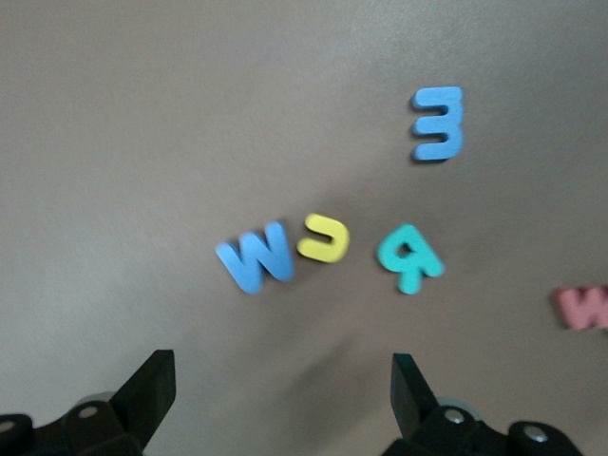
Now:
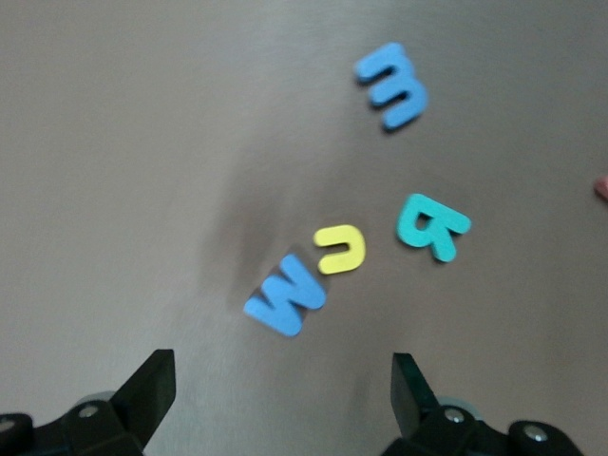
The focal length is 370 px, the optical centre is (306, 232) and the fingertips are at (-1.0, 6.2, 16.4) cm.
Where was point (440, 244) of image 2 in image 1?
[408, 277]
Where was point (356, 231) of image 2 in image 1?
[345, 231]
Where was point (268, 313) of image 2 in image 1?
[235, 263]
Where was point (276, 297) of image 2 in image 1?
[249, 252]
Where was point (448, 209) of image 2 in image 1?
[429, 251]
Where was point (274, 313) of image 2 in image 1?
[240, 265]
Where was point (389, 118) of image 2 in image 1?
[421, 150]
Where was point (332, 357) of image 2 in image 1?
[274, 328]
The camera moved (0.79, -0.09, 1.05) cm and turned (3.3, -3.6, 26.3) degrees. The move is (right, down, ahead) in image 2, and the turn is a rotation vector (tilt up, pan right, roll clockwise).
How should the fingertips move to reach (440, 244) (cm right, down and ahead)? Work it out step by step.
Same point in image 1: (408, 277)
Lens distortion: small
Corrected for the turn = (408, 277) rotated by (-3.3, 3.6, -26.3) degrees = (448, 243)
Shift in x = 448 - 440 = 8 px, too small to triangulate
Estimated depth ≈ 18.9 cm
Right of the camera = (x - centre x) * depth / focal length = (440 - 306) * 18.9 / 370 = 6.8 cm
Down from the camera = (y - centre y) * depth / focal length = (244 - 232) * 18.9 / 370 = 0.6 cm
From the fingertips = (right, down, depth) - fingertips = (6.8, 0.6, 18.9) - (-1.0, 6.2, 16.4) = (7.8, -5.6, 2.5) cm
Between the fingers? no
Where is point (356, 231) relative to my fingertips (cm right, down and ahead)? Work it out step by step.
Same point in image 1: (345, 231)
Lens distortion: small
Corrected for the turn = (345, 231) rotated by (-3.3, 3.6, -26.3) degrees = (368, 229)
Shift in x = 368 - 356 = 12 px
Pixels from centre = 368 - 306 = 62 px
Depth = (focal length * move right - pixels from centre * move ahead) / shift = (370 * 0.79 - 62 * 1.05) / 12 = (292.3 - 65.1) / 12 = 227.2 / 12 = 18.9 cm
Right of the camera = (x - centre x) * depth / focal length = (356 - 306) * 18.9 / 370 = 2.6 cm
Down from the camera = (y - centre y) * depth / focal length = (231 - 232) * 18.9 / 370 = -0.1 cm
From the fingertips = (right, down, depth) - fingertips = (2.6, -0.1, 18.9) - (-1.0, 6.2, 16.4) = (3.6, -6.3, 2.5) cm
Between the fingers? no
